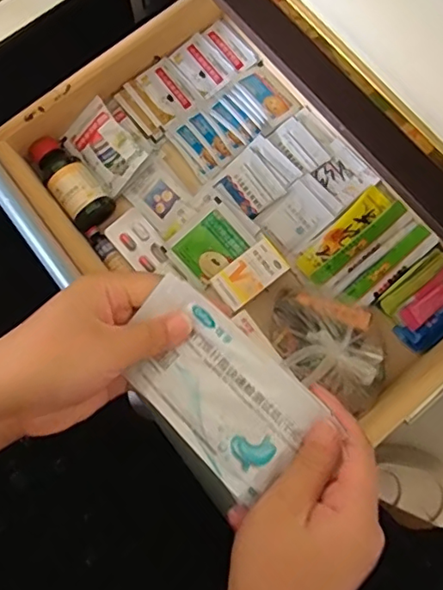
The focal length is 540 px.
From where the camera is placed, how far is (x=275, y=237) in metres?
0.529

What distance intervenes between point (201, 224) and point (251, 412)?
246 millimetres

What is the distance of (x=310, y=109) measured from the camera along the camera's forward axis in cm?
53.2

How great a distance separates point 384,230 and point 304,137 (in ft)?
0.391

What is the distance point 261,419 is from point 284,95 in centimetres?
35.8

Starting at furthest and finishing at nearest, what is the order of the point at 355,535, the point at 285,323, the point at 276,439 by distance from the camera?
the point at 285,323
the point at 276,439
the point at 355,535

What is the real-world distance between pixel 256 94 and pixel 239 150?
64 millimetres

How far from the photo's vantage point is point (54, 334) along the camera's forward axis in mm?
291

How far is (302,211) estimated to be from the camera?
518 millimetres

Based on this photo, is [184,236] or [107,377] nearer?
[107,377]

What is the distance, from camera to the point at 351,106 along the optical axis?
53.0cm

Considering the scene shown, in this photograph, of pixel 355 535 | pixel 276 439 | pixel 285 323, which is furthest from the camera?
pixel 285 323

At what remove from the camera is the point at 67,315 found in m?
0.297

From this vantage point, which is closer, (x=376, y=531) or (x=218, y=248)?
(x=376, y=531)

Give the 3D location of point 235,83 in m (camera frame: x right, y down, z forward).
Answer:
(0.014, -0.219, 0.533)

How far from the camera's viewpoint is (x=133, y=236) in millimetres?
523

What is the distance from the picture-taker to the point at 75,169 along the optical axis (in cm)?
50.1

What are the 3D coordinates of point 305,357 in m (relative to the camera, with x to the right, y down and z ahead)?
(0.067, 0.047, 0.447)

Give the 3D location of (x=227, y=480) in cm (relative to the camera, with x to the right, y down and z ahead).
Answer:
(0.3, 9.4, 30.5)

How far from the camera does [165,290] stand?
31.4 centimetres

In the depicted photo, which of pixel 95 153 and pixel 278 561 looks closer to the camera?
pixel 278 561

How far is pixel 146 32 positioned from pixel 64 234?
0.210 m

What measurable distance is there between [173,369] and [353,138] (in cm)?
33.1
